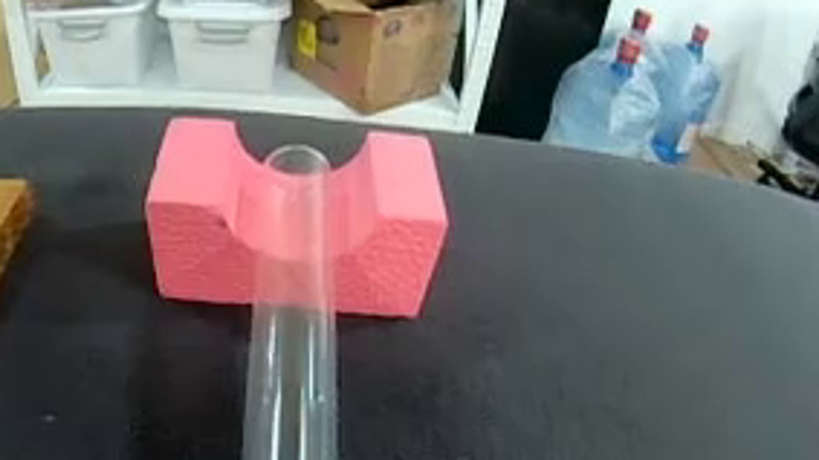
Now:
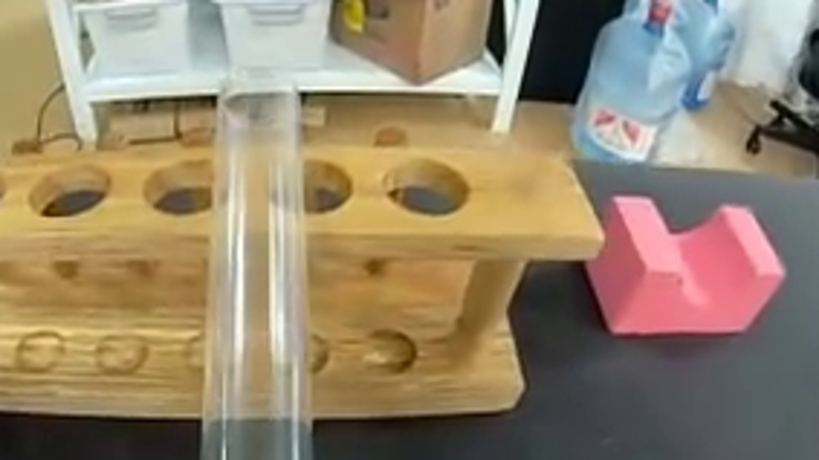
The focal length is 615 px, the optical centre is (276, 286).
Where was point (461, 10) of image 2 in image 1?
[415, 39]
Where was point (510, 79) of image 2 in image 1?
[466, 114]
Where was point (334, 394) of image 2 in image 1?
out of view
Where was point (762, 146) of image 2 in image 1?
hidden
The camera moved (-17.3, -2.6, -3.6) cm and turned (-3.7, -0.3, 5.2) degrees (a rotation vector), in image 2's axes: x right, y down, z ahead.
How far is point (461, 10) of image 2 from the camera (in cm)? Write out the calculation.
Match in image 1: (415, 39)
Lens distortion: too large to triangulate
Depth by eye ≈ 134.1 cm
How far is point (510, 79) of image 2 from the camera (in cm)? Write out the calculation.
Match in image 1: (466, 114)
Lens distortion: too large to triangulate
Depth by eye ≈ 146.5 cm
